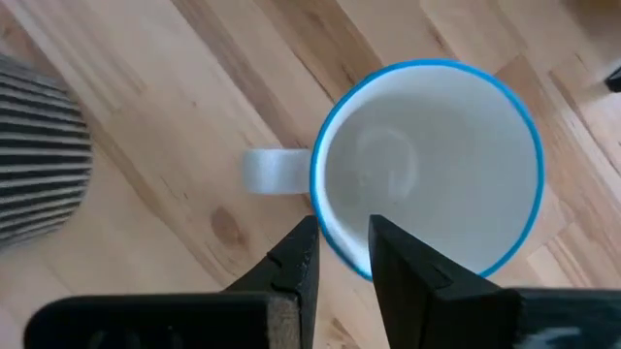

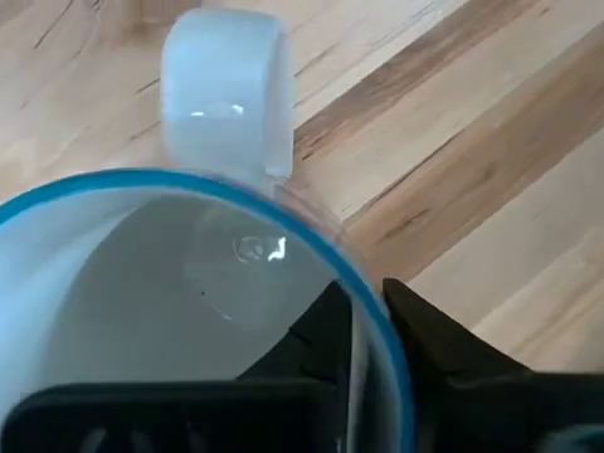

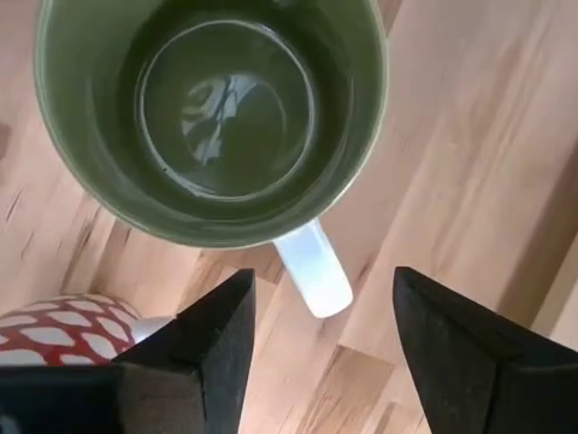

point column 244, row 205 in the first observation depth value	217 millimeters.
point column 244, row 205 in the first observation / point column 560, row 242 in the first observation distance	225 millimeters.
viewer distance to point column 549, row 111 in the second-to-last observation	187 millimeters.
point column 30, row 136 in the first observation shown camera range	163 millimeters.
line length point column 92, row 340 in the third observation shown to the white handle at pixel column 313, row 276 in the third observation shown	80 millimeters.
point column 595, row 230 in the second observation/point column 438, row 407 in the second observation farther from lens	Point column 595, row 230 in the second observation.
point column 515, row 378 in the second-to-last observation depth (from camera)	51 millimeters.
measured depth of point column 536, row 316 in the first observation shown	37 millimeters.
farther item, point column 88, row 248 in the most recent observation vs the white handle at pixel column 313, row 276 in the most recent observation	Point column 88, row 248 in the most recent observation.
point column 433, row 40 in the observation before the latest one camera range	173 millimeters.
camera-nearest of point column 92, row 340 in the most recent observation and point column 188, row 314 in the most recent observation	Point column 188, row 314 in the most recent observation.
